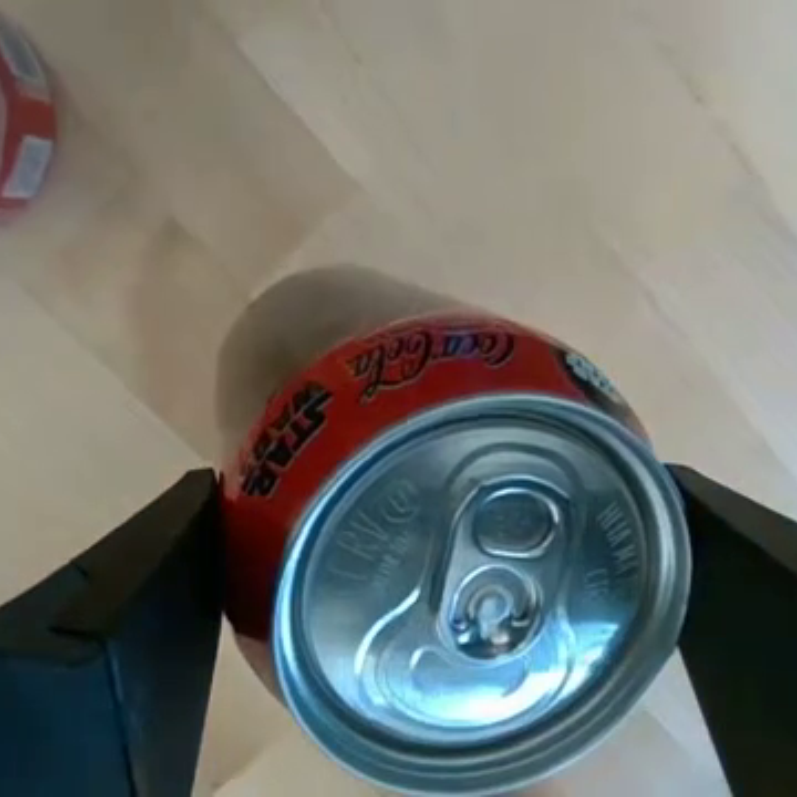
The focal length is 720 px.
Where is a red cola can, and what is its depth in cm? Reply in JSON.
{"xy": [457, 523], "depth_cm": 8.6}
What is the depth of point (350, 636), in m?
0.086
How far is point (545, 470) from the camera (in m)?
0.086
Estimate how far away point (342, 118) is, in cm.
21.2
